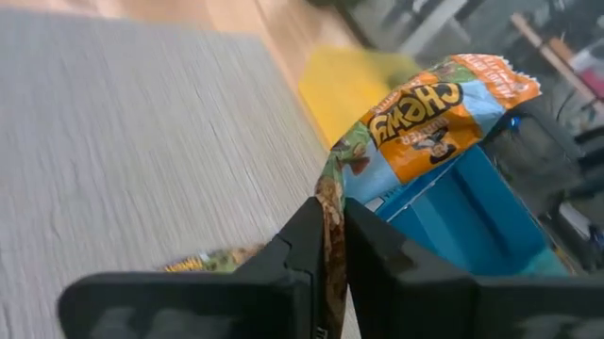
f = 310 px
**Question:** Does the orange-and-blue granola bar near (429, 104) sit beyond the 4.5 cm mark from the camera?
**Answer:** yes

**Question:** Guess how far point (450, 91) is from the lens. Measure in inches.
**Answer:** 3.7 in

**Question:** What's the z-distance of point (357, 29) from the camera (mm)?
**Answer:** 659 mm

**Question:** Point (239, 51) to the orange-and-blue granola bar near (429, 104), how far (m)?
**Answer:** 0.389 m

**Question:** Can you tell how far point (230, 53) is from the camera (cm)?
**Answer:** 41.9 cm

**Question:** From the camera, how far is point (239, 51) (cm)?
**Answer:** 43.2 cm

